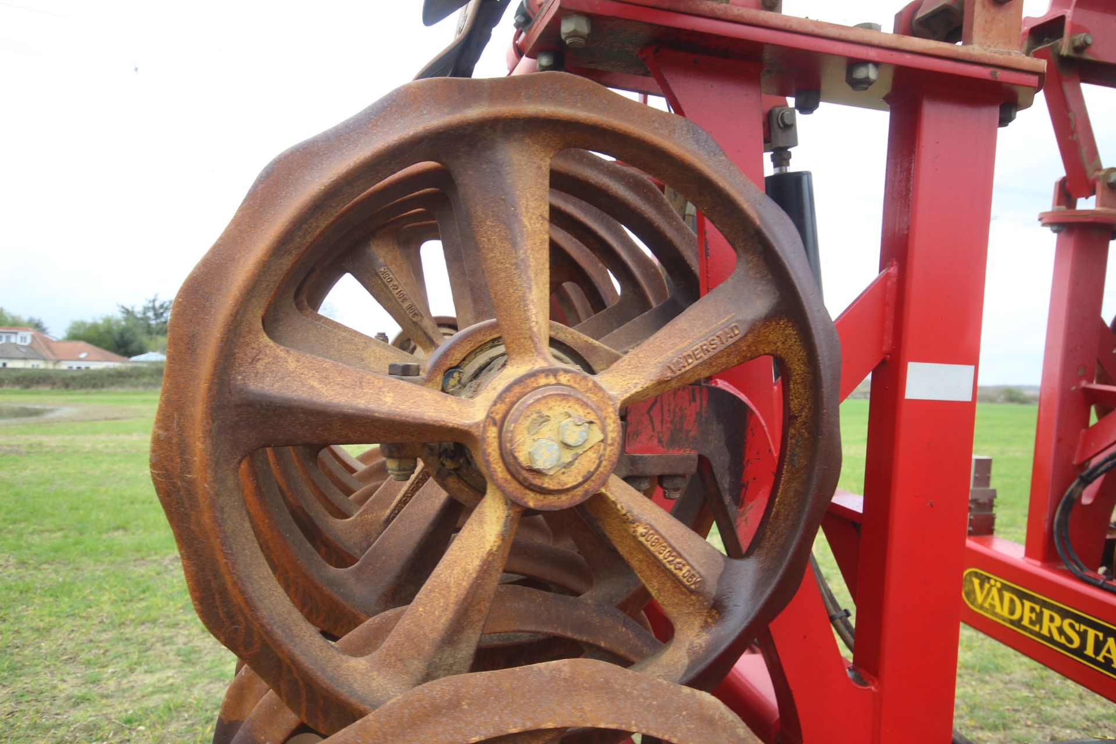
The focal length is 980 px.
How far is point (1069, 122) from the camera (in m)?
1.40
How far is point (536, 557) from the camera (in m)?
1.04
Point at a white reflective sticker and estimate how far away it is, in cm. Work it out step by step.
Position in the image: (940, 382)
Edges: (907, 381), (972, 383)
Span in the image = √((972 − 907)² + (383 − 381)²) = 65 px
Actual span ≈ 6.4 cm
Depth = focal length × actual span ÷ span in the image = 980 × 6.4 ÷ 65 = 96.5 cm
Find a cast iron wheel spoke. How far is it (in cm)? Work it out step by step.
Position in the image: (335, 404)
Edges: (230, 386), (478, 422)
Span in the image = √((478 − 230)² + (422 − 386)²) = 251 px
Actual span ≈ 18.8 cm
Depth = focal length × actual span ÷ span in the image = 980 × 18.8 ÷ 251 = 73.4 cm
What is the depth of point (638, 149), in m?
0.77
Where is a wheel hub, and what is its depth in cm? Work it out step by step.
Position in the image: (550, 439)
Edges: (516, 501), (587, 375)
Span in the image = √((587 − 516)² + (501 − 375)²) = 145 px
Actual span ≈ 11.0 cm
Depth = focal length × actual span ÷ span in the image = 980 × 11.0 ÷ 145 = 74.3 cm
